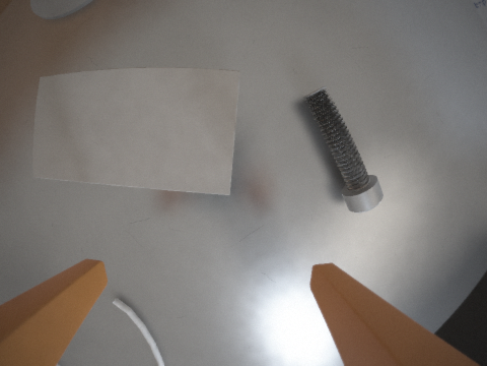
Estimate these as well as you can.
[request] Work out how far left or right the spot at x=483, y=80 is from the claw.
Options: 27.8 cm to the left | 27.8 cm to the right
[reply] 27.8 cm to the right
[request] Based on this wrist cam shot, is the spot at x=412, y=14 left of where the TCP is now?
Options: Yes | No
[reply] No
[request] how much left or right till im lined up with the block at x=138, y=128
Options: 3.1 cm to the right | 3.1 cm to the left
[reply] 3.1 cm to the left
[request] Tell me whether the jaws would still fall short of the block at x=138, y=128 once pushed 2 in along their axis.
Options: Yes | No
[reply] No
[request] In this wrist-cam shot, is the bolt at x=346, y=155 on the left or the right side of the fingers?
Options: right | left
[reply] right
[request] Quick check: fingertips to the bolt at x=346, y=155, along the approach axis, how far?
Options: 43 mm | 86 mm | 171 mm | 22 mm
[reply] 43 mm
